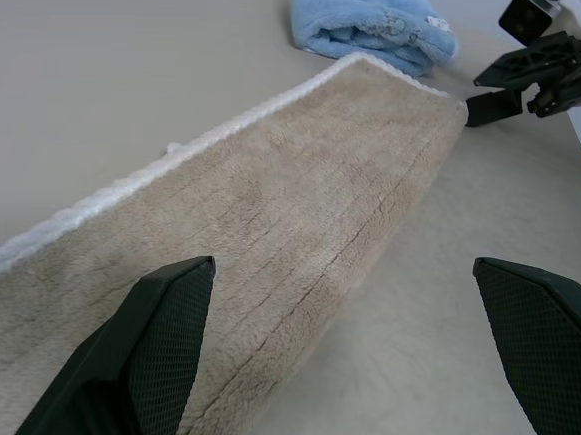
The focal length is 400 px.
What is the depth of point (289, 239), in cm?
18.1
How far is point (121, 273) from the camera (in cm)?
14.5
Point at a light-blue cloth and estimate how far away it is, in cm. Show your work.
Location: (399, 29)
Endpoints: (294, 35), (453, 35)
Size in the image = 453 − 294 = 159 px
Physical size ≈ 14.1 cm
Depth = focal length × physical size ÷ size in the image = 400 × 14.1 ÷ 159 = 35.5 cm
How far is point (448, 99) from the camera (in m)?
0.34
